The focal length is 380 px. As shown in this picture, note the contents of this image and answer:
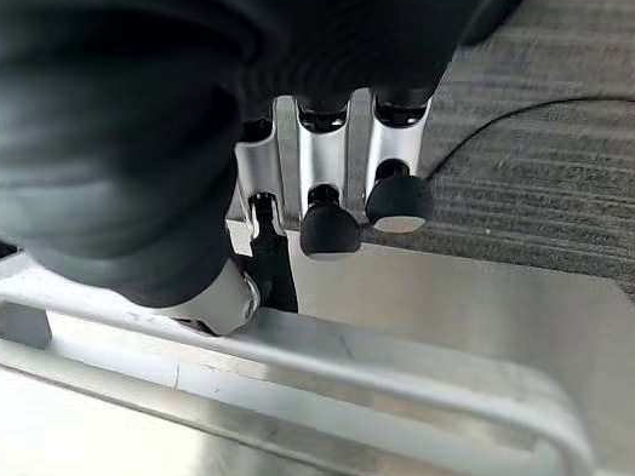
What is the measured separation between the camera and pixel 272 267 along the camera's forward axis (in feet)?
0.45

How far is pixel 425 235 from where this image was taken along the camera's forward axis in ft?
1.95

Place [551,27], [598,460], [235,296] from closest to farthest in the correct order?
[235,296]
[598,460]
[551,27]

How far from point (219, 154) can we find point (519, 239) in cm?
58.9

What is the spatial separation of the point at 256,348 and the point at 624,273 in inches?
24.17

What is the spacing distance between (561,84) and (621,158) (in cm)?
12.4

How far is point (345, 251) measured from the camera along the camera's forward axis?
0.15 metres

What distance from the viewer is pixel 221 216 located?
0.08 meters

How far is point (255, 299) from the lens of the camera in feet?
0.40

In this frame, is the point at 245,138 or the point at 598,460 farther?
the point at 598,460

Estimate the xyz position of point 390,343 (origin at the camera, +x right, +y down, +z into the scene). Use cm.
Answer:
(2.5, 3.6, 13.0)

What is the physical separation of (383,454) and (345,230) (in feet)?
0.27

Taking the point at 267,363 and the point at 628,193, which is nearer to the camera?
the point at 267,363

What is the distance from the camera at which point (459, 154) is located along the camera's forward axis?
22.03 inches

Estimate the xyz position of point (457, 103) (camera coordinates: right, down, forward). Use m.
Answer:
(0.191, -0.184, 0.546)

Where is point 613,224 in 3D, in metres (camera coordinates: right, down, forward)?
(0.400, -0.017, 0.539)

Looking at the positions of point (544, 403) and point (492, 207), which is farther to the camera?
point (492, 207)

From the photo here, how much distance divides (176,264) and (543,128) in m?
0.58

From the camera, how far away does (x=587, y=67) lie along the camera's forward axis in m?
0.51

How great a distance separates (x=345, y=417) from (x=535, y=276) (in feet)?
1.53

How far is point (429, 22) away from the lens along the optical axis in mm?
73

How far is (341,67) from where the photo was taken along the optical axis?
7.7cm

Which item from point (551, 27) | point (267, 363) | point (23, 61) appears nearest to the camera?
point (23, 61)
